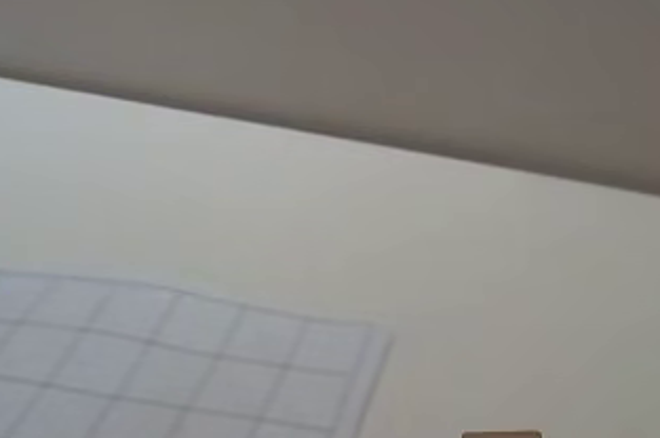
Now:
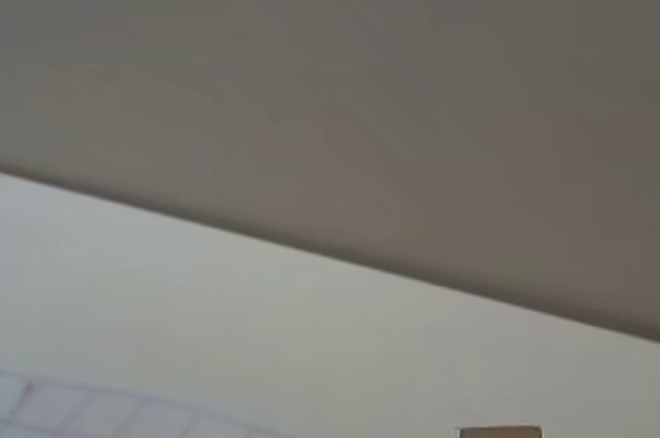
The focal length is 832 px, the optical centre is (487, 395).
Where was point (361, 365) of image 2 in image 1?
[353, 242]
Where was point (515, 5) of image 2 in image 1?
out of view
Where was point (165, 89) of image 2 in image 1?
out of view
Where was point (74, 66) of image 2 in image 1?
out of view
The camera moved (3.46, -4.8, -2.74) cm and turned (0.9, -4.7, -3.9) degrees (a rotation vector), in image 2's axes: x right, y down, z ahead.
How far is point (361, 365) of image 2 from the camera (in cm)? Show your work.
In image 1: (353, 242)
Lens distortion: small
Without the rotation = (353, 242) rotated by (-0.9, 4.7, 3.9) degrees = (433, 250)
Disparity in y = 250 - 365 = -115 px
Pixels from centre = 250 - 395 = -145 px
Depth = (focal length · move down - pixels from centre · move ahead) / disparity = (832 · (-4.8) - (-145) · (-2.74)) / (-115) = (-3993.6 - 397.3) / (-115) = -4390.9 / (-115) = 38.2 cm
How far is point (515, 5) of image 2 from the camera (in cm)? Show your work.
In image 1: out of view, so can't triangulate
Depth ≈ 37.8 cm
